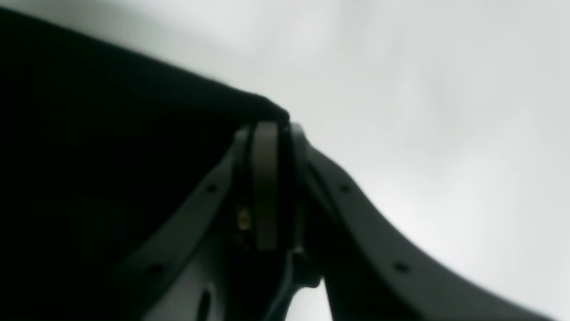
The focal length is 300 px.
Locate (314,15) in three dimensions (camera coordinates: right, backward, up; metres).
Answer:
(0.018, -0.179, 0.086)

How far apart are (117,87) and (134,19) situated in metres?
0.058

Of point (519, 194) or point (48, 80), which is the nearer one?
point (48, 80)

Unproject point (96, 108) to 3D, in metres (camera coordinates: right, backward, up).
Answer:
(-0.086, -0.135, 0.024)

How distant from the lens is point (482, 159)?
19.6 cm

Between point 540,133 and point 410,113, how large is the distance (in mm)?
91

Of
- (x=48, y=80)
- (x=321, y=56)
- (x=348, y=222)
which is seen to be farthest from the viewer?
(x=321, y=56)

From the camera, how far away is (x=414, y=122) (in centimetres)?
19.0

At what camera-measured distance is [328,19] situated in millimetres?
180

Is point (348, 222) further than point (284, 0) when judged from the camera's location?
No

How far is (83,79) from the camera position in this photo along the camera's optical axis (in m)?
0.133

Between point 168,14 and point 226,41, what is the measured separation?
0.036m

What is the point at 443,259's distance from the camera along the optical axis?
19.8 centimetres

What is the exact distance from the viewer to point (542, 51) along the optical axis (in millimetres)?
196

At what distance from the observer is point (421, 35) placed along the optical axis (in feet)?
0.614

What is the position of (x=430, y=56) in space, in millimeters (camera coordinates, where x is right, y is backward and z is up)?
(91, -189, 65)

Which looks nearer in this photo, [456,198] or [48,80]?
[48,80]

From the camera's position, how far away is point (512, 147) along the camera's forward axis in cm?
19.8

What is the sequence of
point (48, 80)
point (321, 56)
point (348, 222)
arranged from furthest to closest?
point (321, 56)
point (48, 80)
point (348, 222)

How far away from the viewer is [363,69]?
0.606 feet

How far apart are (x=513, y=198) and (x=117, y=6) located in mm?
272

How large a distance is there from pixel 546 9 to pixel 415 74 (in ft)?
0.322

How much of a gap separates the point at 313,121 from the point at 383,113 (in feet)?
0.146
